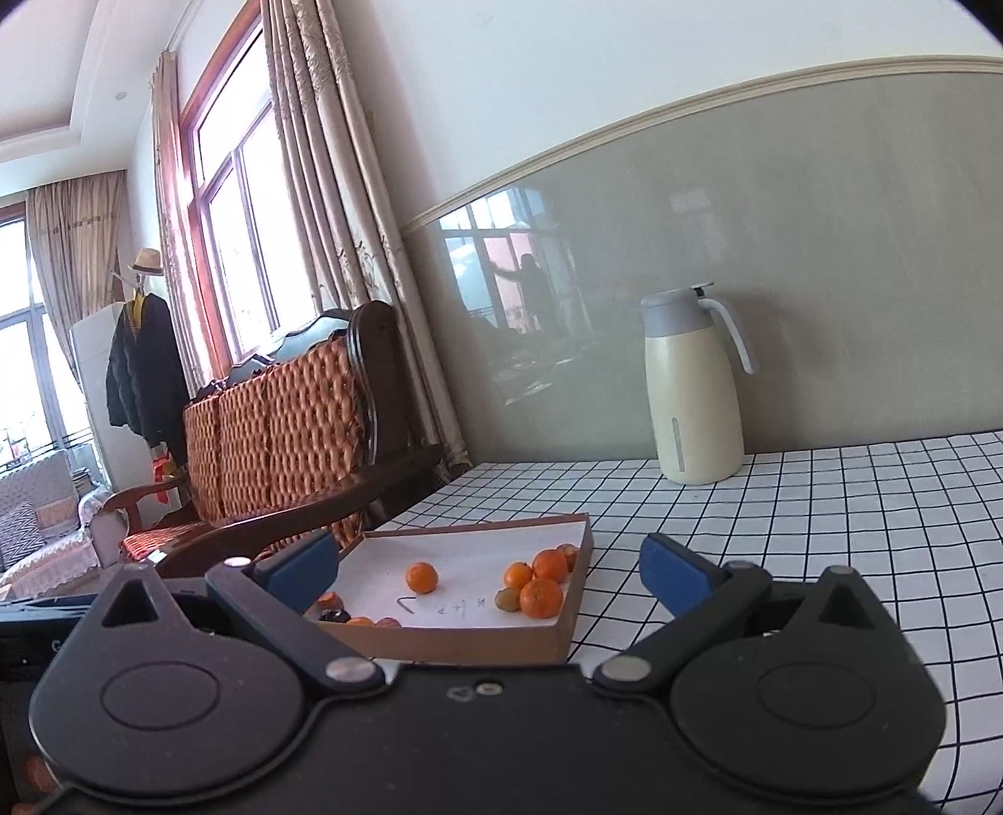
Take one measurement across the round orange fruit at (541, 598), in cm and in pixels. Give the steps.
True span ~ 4.2 cm
Opposite edges: (519, 598), (563, 598)
Span in pixels = 563 - 519 = 44 px
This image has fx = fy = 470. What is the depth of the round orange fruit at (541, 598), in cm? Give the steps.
Distance from the camera = focal length * true span / span in pixels = 470 * 4.2 / 44 = 44.9 cm
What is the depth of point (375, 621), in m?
0.497
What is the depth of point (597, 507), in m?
0.655
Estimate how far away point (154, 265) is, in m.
1.928
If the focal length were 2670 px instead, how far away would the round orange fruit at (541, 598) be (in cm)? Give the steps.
Distance from the camera = focal length * true span / span in pixels = 2670 * 4.2 / 44 = 254.9 cm
